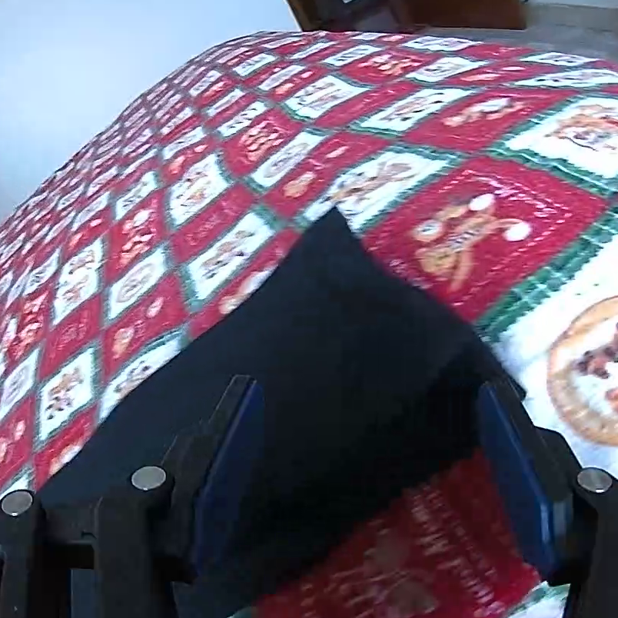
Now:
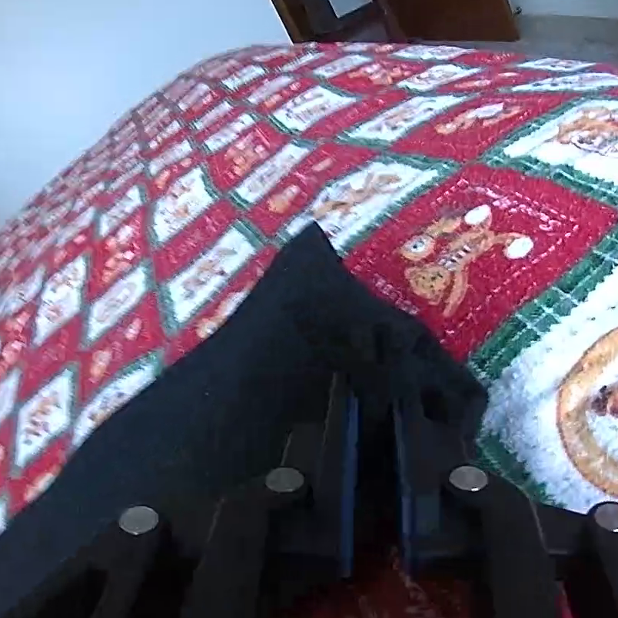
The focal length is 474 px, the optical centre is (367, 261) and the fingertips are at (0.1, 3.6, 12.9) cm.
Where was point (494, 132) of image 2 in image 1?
[498, 126]
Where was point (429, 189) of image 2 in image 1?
[438, 178]
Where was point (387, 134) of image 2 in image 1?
[397, 124]
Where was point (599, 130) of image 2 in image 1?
[594, 126]
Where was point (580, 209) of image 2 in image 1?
[573, 198]
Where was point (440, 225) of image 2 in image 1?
[447, 211]
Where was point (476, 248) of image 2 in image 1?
[479, 231]
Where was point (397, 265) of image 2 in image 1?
[409, 246]
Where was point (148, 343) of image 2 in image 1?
[171, 321]
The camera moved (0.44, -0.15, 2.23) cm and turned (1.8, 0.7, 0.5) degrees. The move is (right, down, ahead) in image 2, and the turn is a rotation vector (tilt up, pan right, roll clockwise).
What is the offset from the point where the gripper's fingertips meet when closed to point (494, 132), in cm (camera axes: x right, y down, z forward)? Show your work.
Same point in image 1: (498, 126)
Lens distortion: small
Without the rotation = (498, 126) rotated by (-1.8, -0.7, -0.5) degrees = (490, 141)
Parallax in y = 141 - 132 = 9 px, too small to triangulate
Depth by eye ≈ 24.2 cm
Right of the camera ≈ 6.9 cm
Down from the camera ≈ -7.0 cm
Offset = (right, down, depth) - fingertips = (6.9, -7.0, 24.2) - (0.1, 3.6, 12.9) = (6.8, -10.6, 11.3) cm
Is that point where the fingertips would close? no
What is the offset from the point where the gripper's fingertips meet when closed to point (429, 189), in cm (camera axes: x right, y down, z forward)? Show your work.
Same point in image 1: (438, 178)
Lens distortion: small
Without the rotation = (438, 178) rotated by (-1.8, -0.7, -0.5) degrees = (431, 193)
Parallax in y = 193 - 189 = 4 px, too small to triangulate
Depth by eye ≈ 22.3 cm
Right of the camera = (x - centre x) · depth / focal length = (429 - 367) · 22.3 / 474 = 2.9 cm
Down from the camera = (y - centre y) · depth / focal length = (189 - 261) · 22.3 / 474 = -3.4 cm
Offset = (right, down, depth) - fingertips = (2.9, -3.4, 22.3) - (0.1, 3.6, 12.9) = (2.8, -7.0, 9.4) cm
Is that point where the fingertips would close? no
